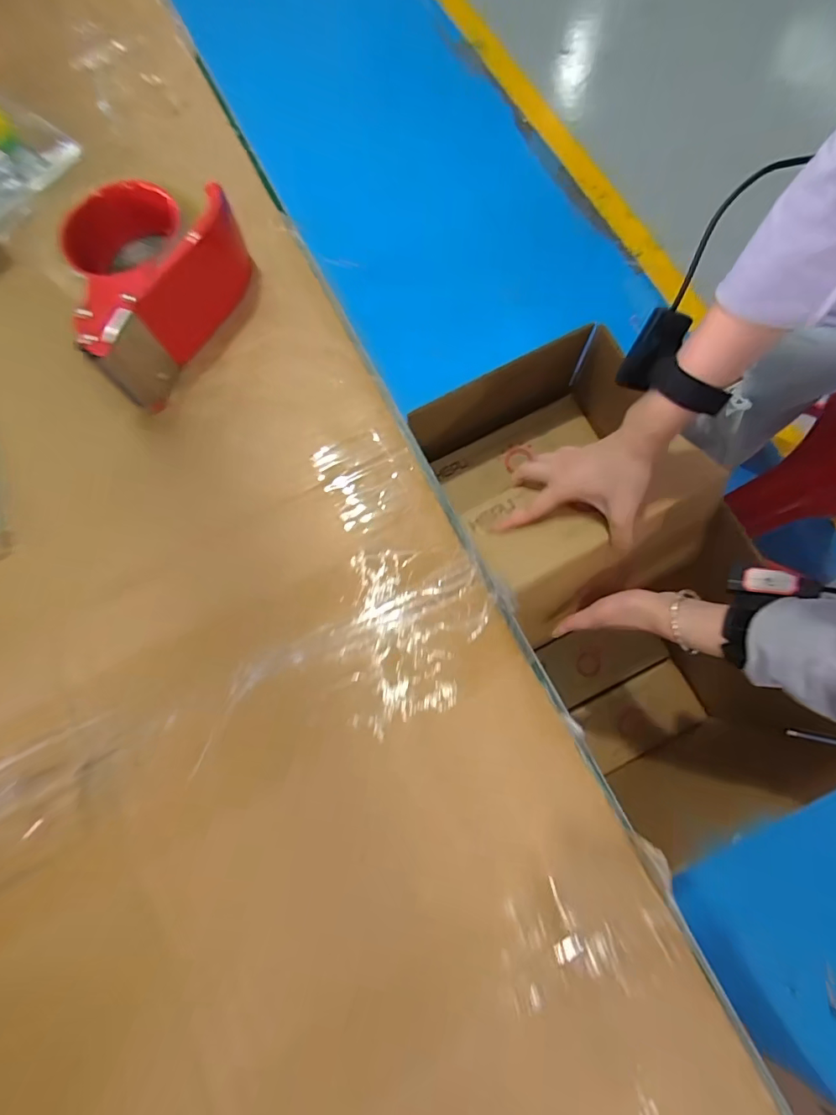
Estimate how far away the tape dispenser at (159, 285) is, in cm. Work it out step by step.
Edge pixels: (150, 183), (151, 411)
Physical size ≈ 15.4 cm
Size in the image = sqrt((151 - 150)^2 + (411 - 183)^2) = 228 px
Focal length ≈ 470 px
Distance = focal length * physical size / size in the image = 470 * 15.4 / 228 = 31.7 cm
